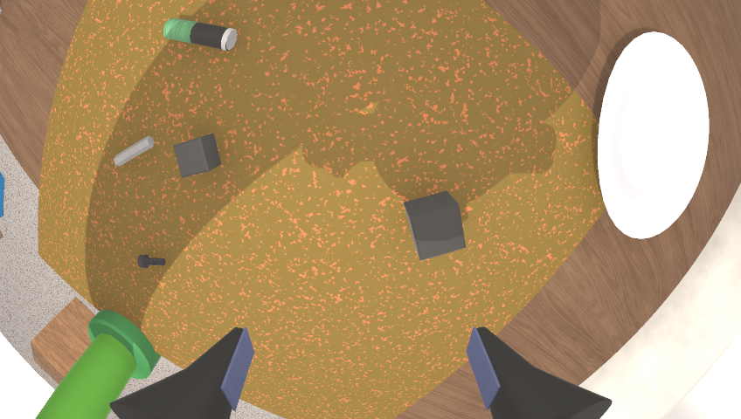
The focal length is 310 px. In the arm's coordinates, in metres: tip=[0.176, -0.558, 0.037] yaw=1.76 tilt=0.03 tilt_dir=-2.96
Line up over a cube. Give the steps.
Cube: pixel (197, 155)
Where the gripper would land: (359, 221)
Error right in the picture ≈ -0.098 m
Error up in the picture ≈ 0.051 m
Picture right, in the arm's axes = (cos(yaw), sin(yaw)) = (cos(1.76), sin(1.76)) = (-0.188, 0.982)
Picture up, in the arm's axes = (-sin(yaw), cos(yaw)) = (-0.982, -0.188)
Move = error right · picture right + error up · picture up = -0.098 · (-0.188, 0.982) + 0.051 · (-0.982, -0.188) = (-0.032, -0.106) m
New position = tip + move = (0.176, -0.558) + (-0.032, -0.106) = (0.144, -0.664) m
Distance to move = √((-0.032)² + (-0.106)²) = 0.111 m
Lined up before moving (within 0.02 m)? 0.111 ≥ 0.02, so no
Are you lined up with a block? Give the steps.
Block: pixel (435, 224)
Where the gripper would land: (359, 221)
Error right in the picture ≈ 0.044 m
Error up in the picture ≈ 0.011 m
Picture right, in the arm's axes = (cos(yaw), sin(yaw)) = (cos(1.76), sin(1.76)) = (-0.188, 0.982)
Picture up, in the arm's axes = (-sin(yaw), cos(yaw)) = (-0.982, -0.188)
Move = error right · picture right + error up · picture up = 0.044 · (-0.188, 0.982) + 0.011 · (-0.982, -0.188) = (-0.019, 0.041) m
New position = tip + move = (0.176, -0.558) + (-0.019, 0.041) = (0.157, -0.517) m
Distance to move = √((-0.019)² + 0.041²) = 0.045 m
Lined up (within 0.02 m)? 0.045 ≥ 0.02, so no
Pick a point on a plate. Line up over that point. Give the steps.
Plate: pixel (652, 135)
Where the gripper would land: (359, 221)
Error right in the picture ≈ 0.249 m
Error up in the picture ≈ 0.080 m
Picture right, in the arm's axes = (cos(yaw), sin(yaw)) = (cos(1.76), sin(1.76)) = (-0.188, 0.982)
Picture up, in the arm's axes = (-sin(yaw), cos(yaw)) = (-0.982, -0.188)
Move = error right · picture right + error up · picture up = 0.249 · (-0.188, 0.982) + 0.080 · (-0.982, -0.188) = (-0.125, 0.229) m
New position = tip + move = (0.176, -0.558) + (-0.125, 0.229) = (0.051, -0.329) m
Distance to move = √((-0.125)² + 0.229²) = 0.261 m
Lined up before moving (within 0.02 m)? 0.261 ≥ 0.02, so no
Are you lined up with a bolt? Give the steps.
Bolt: pixel (148, 261)
Where the gripper would land: (359, 221)
Error right in the picture ≈ -0.172 m
Error up in the picture ≈ -0.033 m
Picture right, in the arm's axes = (cos(yaw), sin(yaw)) = (cos(1.76), sin(1.76)) = (-0.188, 0.982)
Picture up, in the arm's axes = (-sin(yaw), cos(yaw)) = (-0.982, -0.188)
Move = error right · picture right + error up · picture up = -0.172 · (-0.188, 0.982) + (-0.033) · (-0.982, -0.188) = (0.065, -0.163) m
New position = tip + move = (0.176, -0.558) + (0.065, -0.163) = (0.241, -0.721) m
Distance to move = √(0.065² + (-0.163)²) = 0.175 m
Lined up (within 0.02 m)? 0.175 ≥ 0.02, so no
